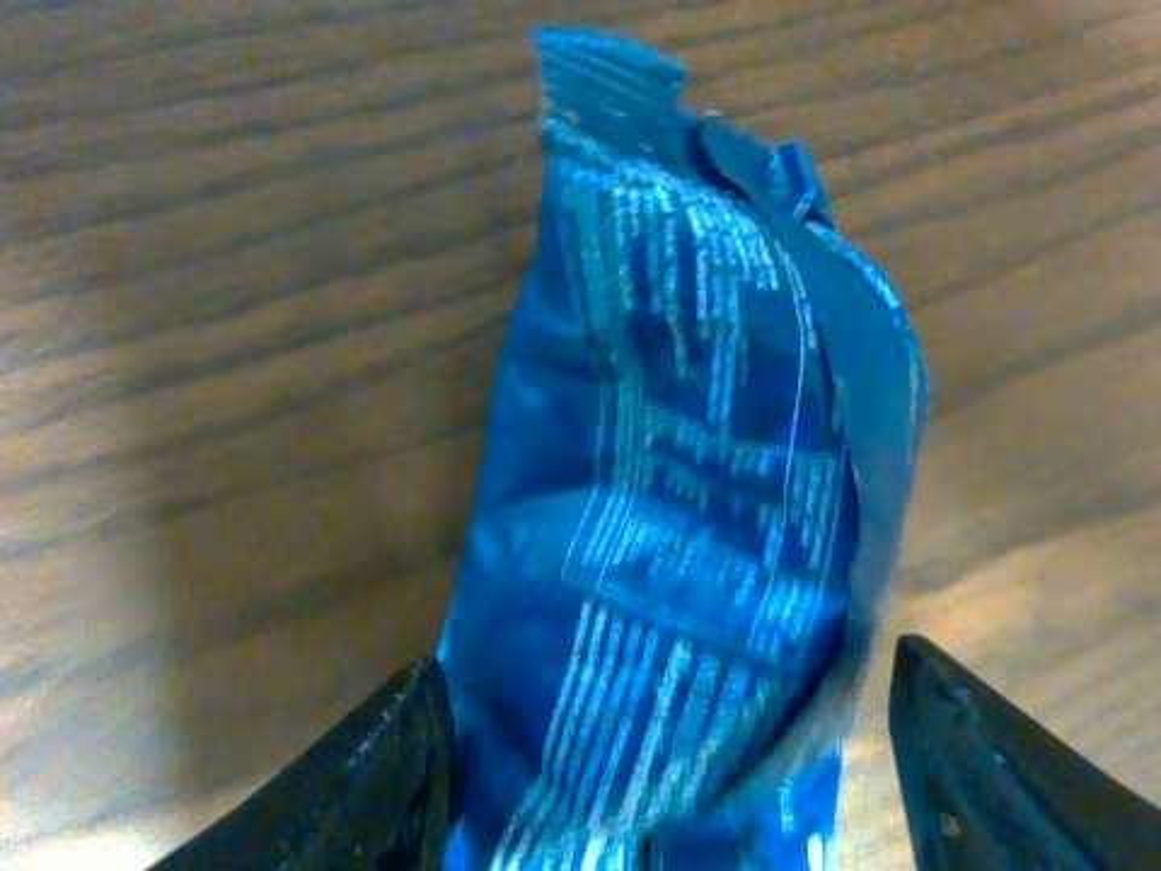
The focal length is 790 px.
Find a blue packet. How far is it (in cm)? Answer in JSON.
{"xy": [709, 400], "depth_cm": 8.4}
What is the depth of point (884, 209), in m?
0.12
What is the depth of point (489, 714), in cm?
8.5
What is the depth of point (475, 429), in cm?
10.9
